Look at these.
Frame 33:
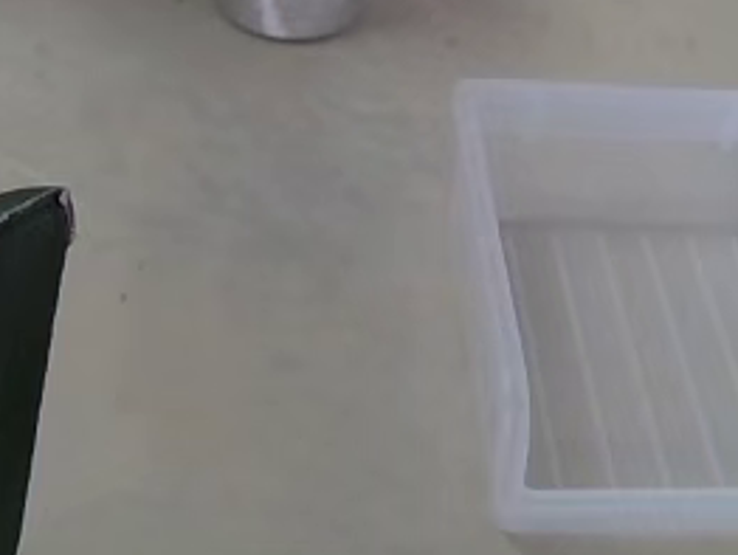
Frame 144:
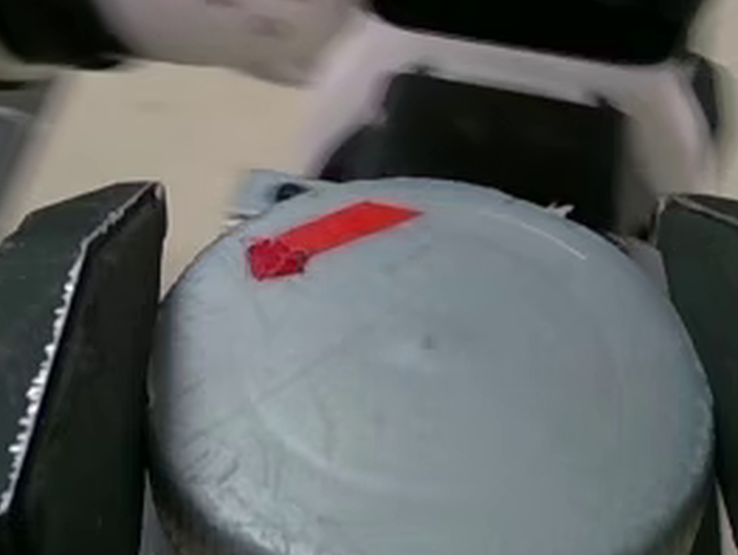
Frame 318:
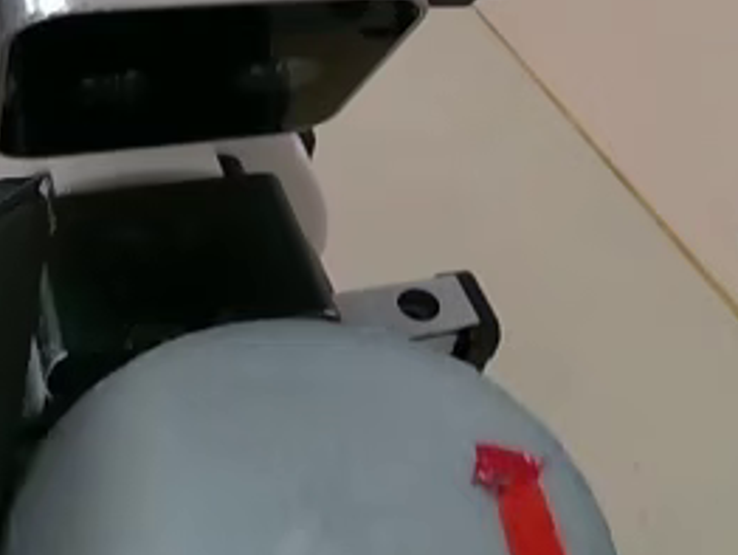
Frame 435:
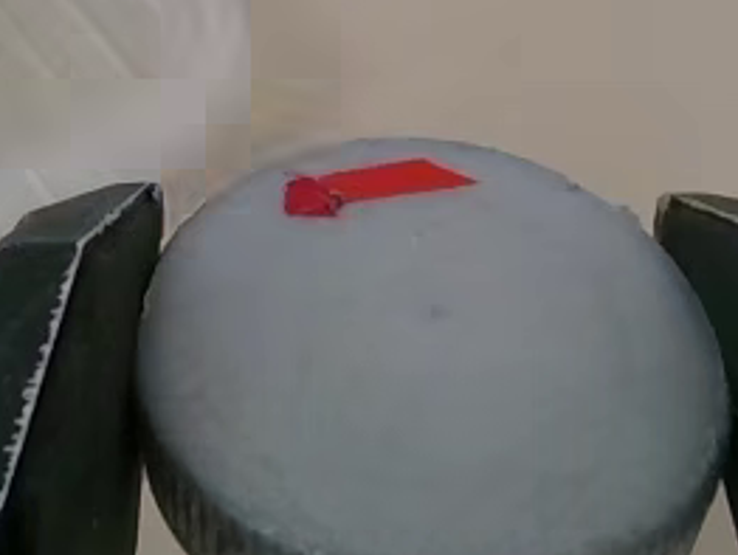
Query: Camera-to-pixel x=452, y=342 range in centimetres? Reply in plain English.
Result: Looks like 8.4 centimeters.
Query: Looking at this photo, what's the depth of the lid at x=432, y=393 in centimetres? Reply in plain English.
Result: The lid at x=432, y=393 sits about 8.1 centimeters away.
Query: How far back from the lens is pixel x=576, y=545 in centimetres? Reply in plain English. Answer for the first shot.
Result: Roughly 25.4 centimeters.
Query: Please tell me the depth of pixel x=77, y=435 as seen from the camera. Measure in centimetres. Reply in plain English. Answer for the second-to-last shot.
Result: Approximately 9.6 centimeters.
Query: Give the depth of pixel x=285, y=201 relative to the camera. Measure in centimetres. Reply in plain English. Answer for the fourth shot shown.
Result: It's 9.6 centimeters away.
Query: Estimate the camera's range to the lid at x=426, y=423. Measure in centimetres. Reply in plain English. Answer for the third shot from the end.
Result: About 8.5 centimeters.
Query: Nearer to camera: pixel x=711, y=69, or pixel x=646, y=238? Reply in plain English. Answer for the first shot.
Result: pixel x=646, y=238
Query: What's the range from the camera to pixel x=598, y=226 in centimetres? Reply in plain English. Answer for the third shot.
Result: It's roughly 44.5 centimeters from the lens.
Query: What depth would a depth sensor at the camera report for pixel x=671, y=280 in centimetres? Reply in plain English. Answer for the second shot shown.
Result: Maybe 10.4 centimeters.
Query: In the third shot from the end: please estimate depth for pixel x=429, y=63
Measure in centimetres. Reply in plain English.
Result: The depth is 15.7 centimeters.
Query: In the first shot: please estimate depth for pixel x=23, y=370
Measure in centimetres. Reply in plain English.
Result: Maybe 9.1 centimeters.
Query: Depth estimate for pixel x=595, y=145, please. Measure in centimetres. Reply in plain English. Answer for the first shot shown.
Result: That's 29.6 centimeters.
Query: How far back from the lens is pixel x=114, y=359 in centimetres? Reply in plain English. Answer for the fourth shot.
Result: It's about 8.0 centimeters away.
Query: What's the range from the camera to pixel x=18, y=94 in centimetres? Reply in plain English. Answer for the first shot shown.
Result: 30.9 centimeters.
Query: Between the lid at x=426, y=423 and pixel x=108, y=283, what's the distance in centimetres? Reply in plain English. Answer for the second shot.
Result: That's roughly 2.5 centimeters.
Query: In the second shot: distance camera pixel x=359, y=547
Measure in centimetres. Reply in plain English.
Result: About 7.8 centimeters from the camera.
